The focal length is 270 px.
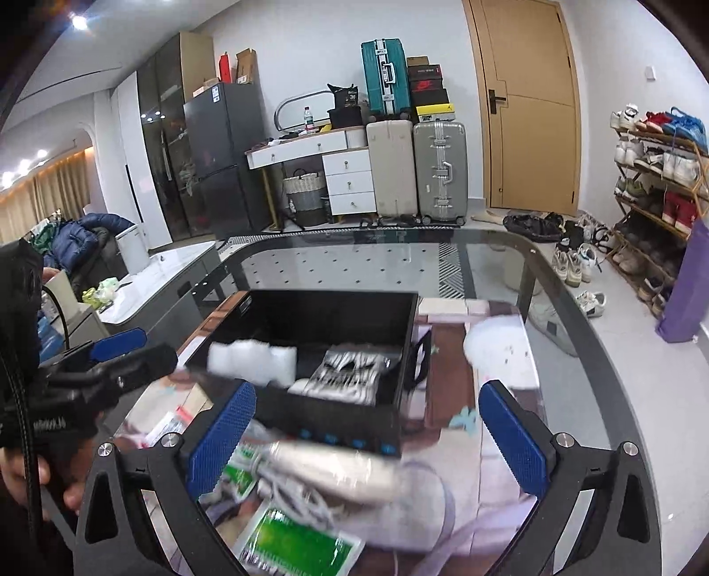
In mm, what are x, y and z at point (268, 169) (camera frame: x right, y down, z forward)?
(-859, -1199, 2040)

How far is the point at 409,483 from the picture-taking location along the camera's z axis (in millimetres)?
166

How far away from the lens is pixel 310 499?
0.131 meters

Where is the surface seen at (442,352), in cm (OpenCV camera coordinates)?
(7.7, 4.8, 27.2)

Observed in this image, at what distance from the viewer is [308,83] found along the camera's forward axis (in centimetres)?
168.8

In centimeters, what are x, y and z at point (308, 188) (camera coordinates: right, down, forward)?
(-46.1, -92.3, 194.3)

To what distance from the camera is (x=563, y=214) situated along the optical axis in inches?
75.86

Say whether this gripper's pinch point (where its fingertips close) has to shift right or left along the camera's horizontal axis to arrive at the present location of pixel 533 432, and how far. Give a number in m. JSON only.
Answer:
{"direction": "right", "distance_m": 0.051}

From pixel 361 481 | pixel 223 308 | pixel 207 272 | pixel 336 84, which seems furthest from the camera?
pixel 336 84

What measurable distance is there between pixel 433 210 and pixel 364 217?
0.529 meters

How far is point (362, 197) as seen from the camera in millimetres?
1878

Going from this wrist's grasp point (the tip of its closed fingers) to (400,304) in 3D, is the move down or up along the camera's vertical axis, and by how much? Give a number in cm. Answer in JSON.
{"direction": "up", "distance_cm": 3.8}

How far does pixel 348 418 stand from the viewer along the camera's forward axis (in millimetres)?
162

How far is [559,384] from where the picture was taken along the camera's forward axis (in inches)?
8.36

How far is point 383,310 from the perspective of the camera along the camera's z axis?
0.820ft

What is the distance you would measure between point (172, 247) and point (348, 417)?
3.314 meters

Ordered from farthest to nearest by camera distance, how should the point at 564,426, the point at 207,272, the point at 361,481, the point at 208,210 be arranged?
the point at 208,210 > the point at 207,272 > the point at 564,426 > the point at 361,481

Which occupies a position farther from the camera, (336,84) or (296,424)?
(336,84)

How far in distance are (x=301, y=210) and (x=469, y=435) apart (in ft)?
7.185

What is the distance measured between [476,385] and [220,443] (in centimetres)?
22.1

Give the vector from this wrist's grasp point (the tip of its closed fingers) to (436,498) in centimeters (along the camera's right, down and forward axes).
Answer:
(4.8, 9.9, 2.3)

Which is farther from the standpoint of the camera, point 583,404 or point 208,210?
point 208,210

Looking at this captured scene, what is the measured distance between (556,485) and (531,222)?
1.273m

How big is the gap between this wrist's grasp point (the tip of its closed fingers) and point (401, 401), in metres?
0.036

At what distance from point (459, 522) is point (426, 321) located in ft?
0.738

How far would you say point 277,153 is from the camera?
1.761 meters

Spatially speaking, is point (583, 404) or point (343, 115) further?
point (343, 115)
